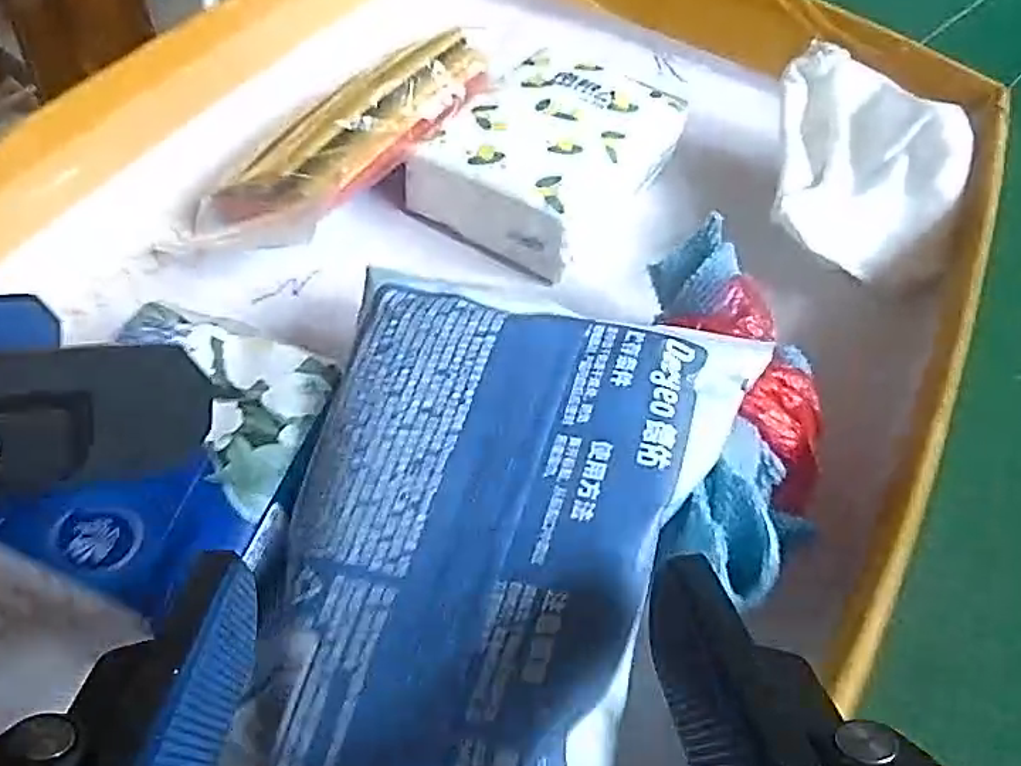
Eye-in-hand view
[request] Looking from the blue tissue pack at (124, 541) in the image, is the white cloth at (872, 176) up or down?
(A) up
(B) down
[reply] (A) up
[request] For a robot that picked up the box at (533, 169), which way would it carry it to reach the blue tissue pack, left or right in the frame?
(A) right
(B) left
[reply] (B) left
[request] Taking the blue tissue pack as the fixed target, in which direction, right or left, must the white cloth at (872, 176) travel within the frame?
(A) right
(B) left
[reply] (B) left
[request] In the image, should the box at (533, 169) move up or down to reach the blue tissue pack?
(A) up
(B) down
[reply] (B) down
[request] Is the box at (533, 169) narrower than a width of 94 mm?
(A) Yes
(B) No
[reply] (A) Yes
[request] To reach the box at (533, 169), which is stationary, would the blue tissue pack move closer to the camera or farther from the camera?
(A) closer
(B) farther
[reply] (B) farther
